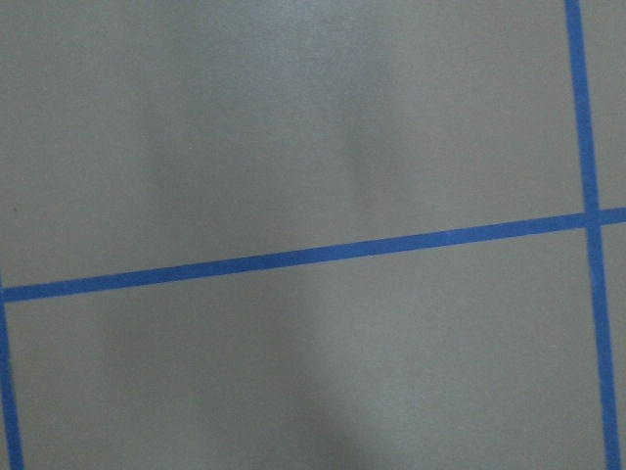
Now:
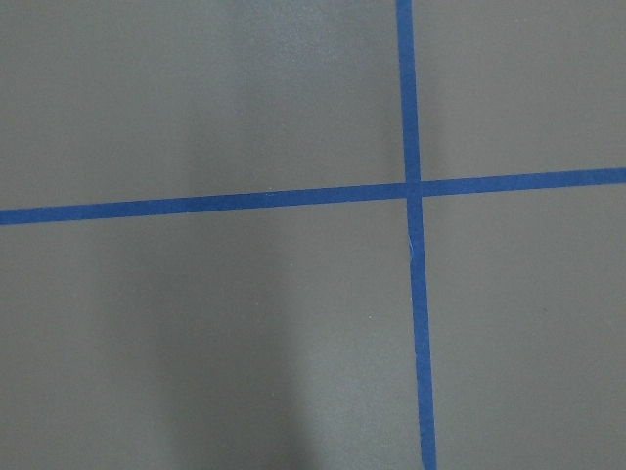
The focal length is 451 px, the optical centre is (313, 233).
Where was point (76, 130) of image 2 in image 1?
[247, 181]
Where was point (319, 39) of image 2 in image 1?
[484, 76]
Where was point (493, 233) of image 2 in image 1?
out of view
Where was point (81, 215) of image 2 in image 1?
[257, 265]
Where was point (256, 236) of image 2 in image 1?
[433, 274]
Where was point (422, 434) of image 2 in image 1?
[607, 457]
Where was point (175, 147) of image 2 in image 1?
[347, 191]
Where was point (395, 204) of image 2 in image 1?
[571, 234]
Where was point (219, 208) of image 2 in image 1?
[394, 248]
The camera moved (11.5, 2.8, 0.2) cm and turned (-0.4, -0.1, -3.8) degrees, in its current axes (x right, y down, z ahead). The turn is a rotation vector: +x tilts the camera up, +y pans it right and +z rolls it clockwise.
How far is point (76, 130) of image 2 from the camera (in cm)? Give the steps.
Match in image 1: (247, 181)
Lens distortion: small
With the camera's turn undone = (247, 181) rotated by (0.4, 0.1, 3.8) degrees = (251, 174)
Parallax in x = 251 − 76 = 175 px
Pixels from centre = 251 − 313 = -62 px
Depth = (focal length × move right − pixels from centre × move ahead) / parallax = (451 × 11.5 − (-62) × 0.2) / 175 = (5186.5 − (-12.4)) / 175 = 5198.9 / 175 = 29.7 cm
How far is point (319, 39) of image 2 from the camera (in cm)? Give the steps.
Match in image 1: (484, 76)
Lens distortion: small
With the camera's turn undone = (484, 76) rotated by (0.4, 0.1, 3.8) degrees = (495, 84)
Parallax in x = 495 − 319 = 176 px
Pixels from centre = 495 − 313 = 182 px
Depth = (focal length × move right − pixels from centre × move ahead) / parallax = (451 × 11.5 − 182 × 0.2) / 176 = (5186.5 − 36.4) / 176 = 5150.1 / 176 = 29.3 cm
